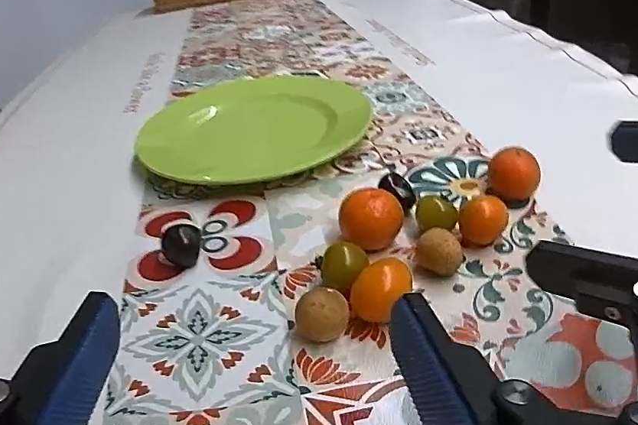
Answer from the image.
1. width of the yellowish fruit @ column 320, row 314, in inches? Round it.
1 in
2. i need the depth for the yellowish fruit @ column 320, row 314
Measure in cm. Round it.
22 cm
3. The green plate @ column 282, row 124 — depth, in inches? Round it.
18 in
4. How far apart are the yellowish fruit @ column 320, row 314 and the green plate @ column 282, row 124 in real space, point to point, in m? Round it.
0.26 m
